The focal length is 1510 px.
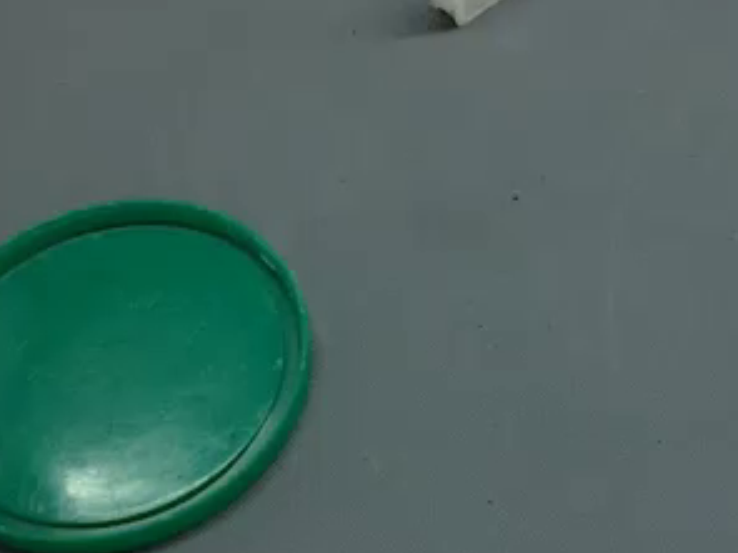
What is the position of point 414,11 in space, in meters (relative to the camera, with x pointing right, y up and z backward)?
(0.012, 0.068, -0.391)

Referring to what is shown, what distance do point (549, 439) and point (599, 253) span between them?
0.049 meters

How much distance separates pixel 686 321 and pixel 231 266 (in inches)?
4.02

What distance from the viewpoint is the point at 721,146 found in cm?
34.7

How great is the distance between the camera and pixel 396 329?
0.330 meters

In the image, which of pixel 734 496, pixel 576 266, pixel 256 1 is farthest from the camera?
pixel 256 1

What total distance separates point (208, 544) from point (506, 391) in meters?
0.068

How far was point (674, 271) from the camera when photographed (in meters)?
0.328

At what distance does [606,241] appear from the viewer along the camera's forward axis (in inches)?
13.23

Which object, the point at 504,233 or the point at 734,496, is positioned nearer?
the point at 734,496

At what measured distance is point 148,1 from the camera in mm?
407

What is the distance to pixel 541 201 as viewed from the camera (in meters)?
0.346

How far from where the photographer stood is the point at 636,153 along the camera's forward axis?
35.0cm

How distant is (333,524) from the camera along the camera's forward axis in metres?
0.303

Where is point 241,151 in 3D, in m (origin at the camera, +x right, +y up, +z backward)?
(-0.031, 0.030, -0.369)

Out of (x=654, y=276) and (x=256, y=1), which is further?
(x=256, y=1)

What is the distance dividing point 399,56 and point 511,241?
6.7 centimetres

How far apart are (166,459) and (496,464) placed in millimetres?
68

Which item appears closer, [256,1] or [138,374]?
[138,374]

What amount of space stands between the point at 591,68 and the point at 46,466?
0.159m

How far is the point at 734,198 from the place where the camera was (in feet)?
1.108

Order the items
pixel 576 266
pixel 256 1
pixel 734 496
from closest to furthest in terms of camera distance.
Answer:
pixel 734 496 < pixel 576 266 < pixel 256 1

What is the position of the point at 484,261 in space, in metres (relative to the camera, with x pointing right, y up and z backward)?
(0.026, 0.003, -0.337)
